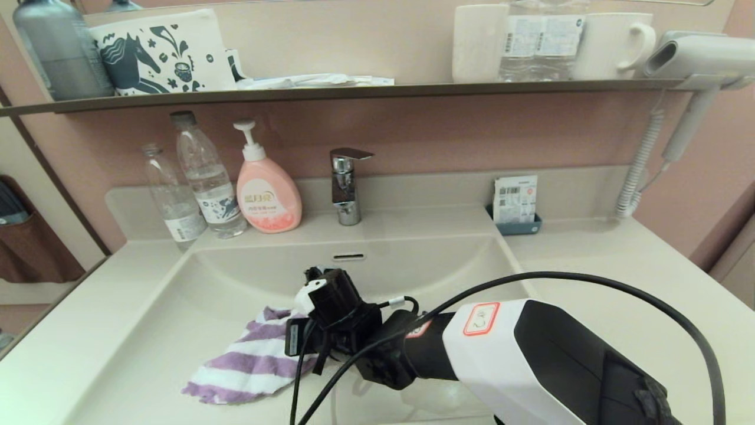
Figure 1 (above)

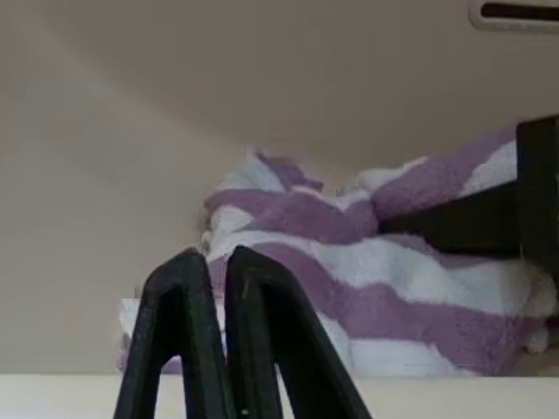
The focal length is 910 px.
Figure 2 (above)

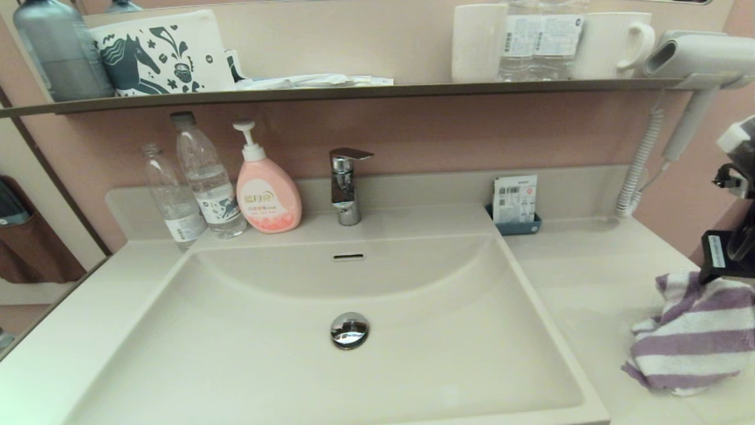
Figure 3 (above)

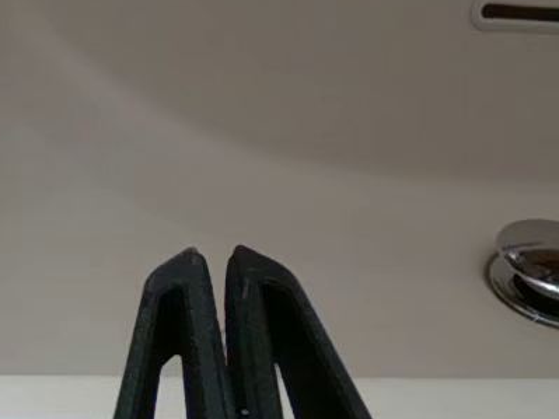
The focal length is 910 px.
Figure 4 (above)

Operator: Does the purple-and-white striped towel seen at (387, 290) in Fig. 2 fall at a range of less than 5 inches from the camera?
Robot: No.
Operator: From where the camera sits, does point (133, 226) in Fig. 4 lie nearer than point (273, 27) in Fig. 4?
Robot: Yes.
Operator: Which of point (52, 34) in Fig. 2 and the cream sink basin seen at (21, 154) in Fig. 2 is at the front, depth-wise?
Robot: The cream sink basin seen at (21, 154) in Fig. 2.
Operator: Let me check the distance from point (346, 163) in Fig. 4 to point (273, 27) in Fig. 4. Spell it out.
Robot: Three inches.
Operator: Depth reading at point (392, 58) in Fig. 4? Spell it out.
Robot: Nineteen inches.
